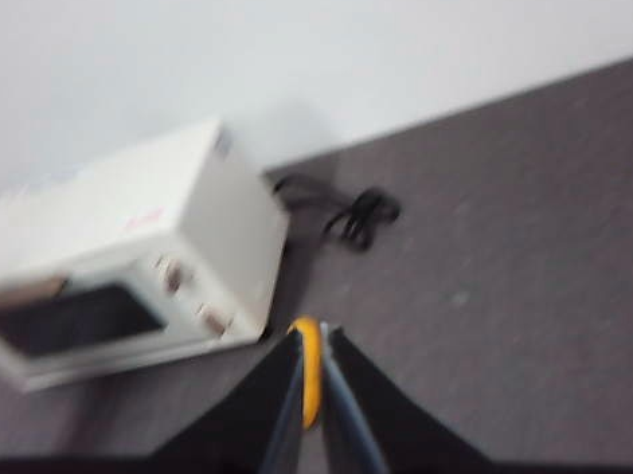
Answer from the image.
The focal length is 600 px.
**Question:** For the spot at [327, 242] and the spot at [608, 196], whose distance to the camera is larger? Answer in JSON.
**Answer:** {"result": "spot at [327, 242]"}

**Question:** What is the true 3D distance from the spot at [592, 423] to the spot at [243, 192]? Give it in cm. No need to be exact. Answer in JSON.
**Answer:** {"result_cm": 43}

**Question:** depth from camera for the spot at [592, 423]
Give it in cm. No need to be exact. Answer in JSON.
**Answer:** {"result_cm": 48}

